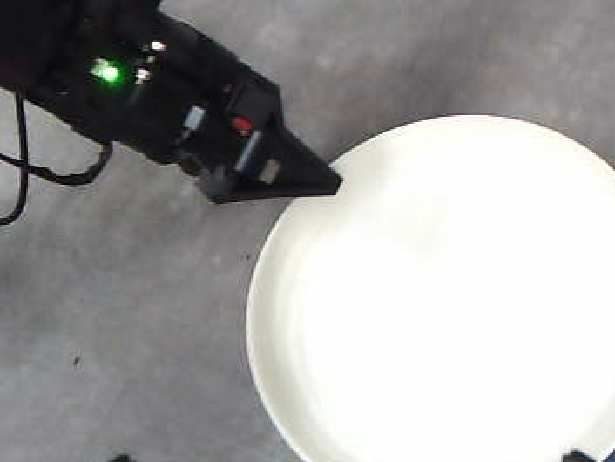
- Which one is less deep in the scene, the spot at (547, 408) or the spot at (44, 232)?
A. the spot at (547, 408)
B. the spot at (44, 232)
- A. the spot at (547, 408)
- depth of the spot at (506, 236)
A. 0.22 m
B. 0.41 m
C. 0.77 m
- B. 0.41 m
- what is distance of the spot at (391, 164) to the camera
A. 0.92 m
B. 1.92 m
C. 0.44 m
D. 0.21 m
- C. 0.44 m
- How far is the spot at (546, 154) from me, looking through this camera?
A. 0.11 m
B. 0.22 m
C. 0.41 m
D. 0.76 m
- C. 0.41 m
- The spot at (579, 175) is less than 0.2 m from camera, true?
A. Yes
B. No
- B. No
- Say the depth of the spot at (412, 232).
A. 0.91 m
B. 0.20 m
C. 0.43 m
D. 1.94 m
- C. 0.43 m
